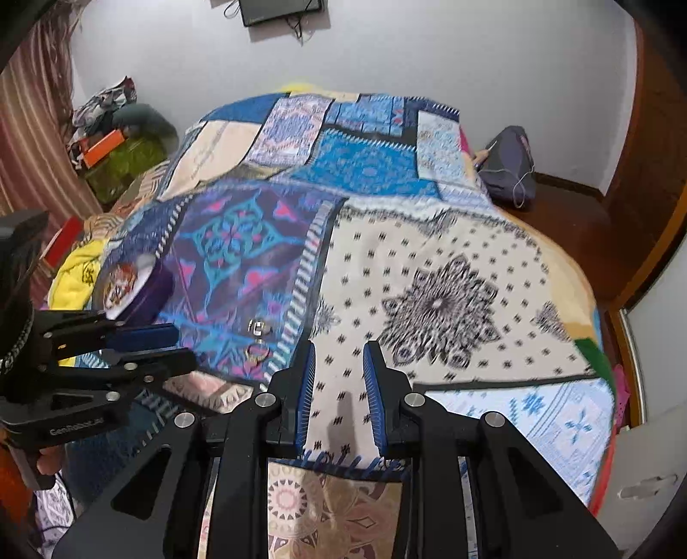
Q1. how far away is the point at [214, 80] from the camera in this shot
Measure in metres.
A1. 1.060 m

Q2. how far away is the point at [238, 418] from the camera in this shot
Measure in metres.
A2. 0.068 m

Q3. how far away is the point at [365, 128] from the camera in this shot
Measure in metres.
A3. 0.553 m

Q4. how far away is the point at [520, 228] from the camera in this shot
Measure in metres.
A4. 0.248 m

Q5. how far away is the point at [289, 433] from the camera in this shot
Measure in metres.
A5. 0.067 m

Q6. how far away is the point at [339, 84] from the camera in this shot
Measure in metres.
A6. 1.086 m

